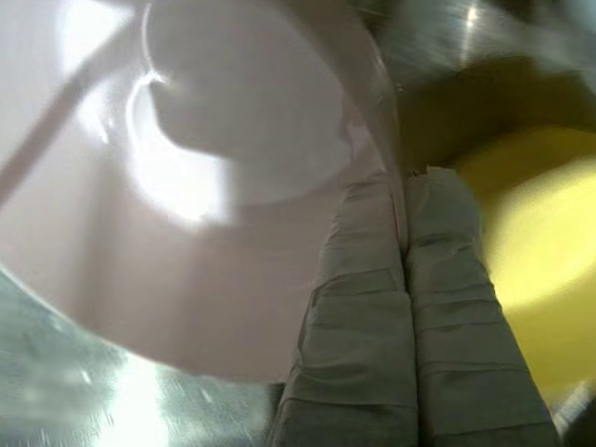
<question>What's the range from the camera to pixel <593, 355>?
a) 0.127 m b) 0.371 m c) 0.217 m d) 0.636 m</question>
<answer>c</answer>
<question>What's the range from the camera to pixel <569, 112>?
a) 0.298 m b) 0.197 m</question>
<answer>b</answer>
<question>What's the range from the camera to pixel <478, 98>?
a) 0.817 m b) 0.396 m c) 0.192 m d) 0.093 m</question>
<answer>c</answer>
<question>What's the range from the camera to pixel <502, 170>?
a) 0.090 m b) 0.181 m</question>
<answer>b</answer>
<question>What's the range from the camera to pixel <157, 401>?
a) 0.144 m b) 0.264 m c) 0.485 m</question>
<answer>b</answer>
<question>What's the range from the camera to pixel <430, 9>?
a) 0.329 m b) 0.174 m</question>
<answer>b</answer>
